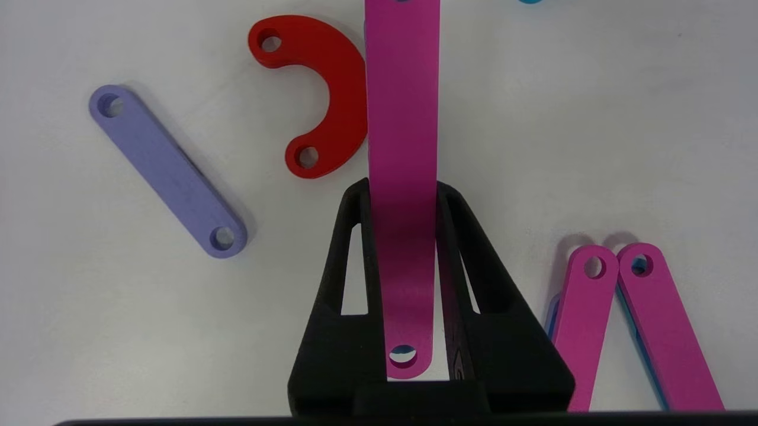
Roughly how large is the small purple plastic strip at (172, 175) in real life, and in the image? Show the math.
Actual size ≈ 8.9 cm
Endpoints: (99, 88), (237, 252)
Size in pixels = √((237 − 99)² + (252 − 88)²) = 214 px
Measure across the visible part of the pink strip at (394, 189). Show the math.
Actual size ≈ 2.0 cm
Endpoints: (370, 189), (436, 189)
Size in pixels = 436 − 370 = 66 px
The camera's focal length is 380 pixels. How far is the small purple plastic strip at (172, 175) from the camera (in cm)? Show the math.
Depth = focal length × actual size / size in pixels = 380 × 8.9 / 214 = 15.8 cm
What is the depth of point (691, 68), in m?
0.18
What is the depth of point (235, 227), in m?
0.16
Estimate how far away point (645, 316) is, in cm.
16.4
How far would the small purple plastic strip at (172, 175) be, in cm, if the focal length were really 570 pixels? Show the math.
Depth = focal length × actual size / size in pixels = 570 × 8.9 / 214 = 23.7 cm
